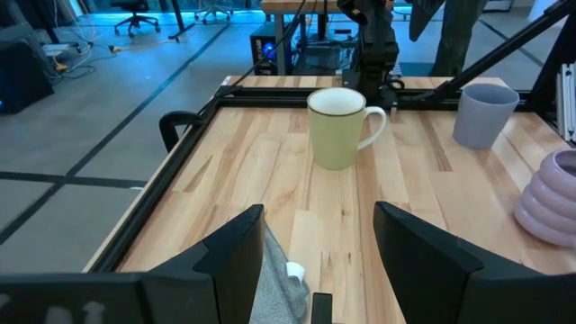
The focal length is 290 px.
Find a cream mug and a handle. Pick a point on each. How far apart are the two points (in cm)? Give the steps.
Cream mug: at (338, 112), depth: about 48.6 cm
Handle: at (371, 109), depth: about 49.1 cm
Gap across the image: about 5.6 cm
Depth gap = 49.1 - 48.6 = 0.5 cm
Straight-line distance = sqrt(gap across the image^2 + depth gap^2) = sqrt(5.6^2 + 0.5^2) = 5.6 cm
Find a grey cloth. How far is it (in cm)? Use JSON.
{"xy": [281, 300], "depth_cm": 33.3}
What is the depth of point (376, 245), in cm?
39.9
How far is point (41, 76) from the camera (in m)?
2.722
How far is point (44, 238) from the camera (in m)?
1.474
